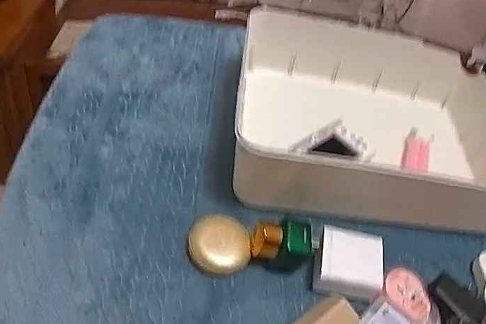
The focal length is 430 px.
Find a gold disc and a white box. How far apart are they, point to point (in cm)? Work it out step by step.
Gold disc: pixel (218, 244), depth ≈ 34.2 cm
White box: pixel (350, 259), depth ≈ 35.4 cm
Gap in the image plane ≈ 10.8 cm
Depth gap = 35.4 - 34.2 = 1.2 cm
Straight-line distance = √(gap in the image plane² + depth gap²) = √(10.8² + 1.2²) = 10.9 cm
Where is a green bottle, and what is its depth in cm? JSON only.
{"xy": [294, 240], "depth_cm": 34.3}
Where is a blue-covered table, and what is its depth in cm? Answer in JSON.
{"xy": [133, 184], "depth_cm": 37.4}
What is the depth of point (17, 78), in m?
0.800
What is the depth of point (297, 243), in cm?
34.2
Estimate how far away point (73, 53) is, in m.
0.462
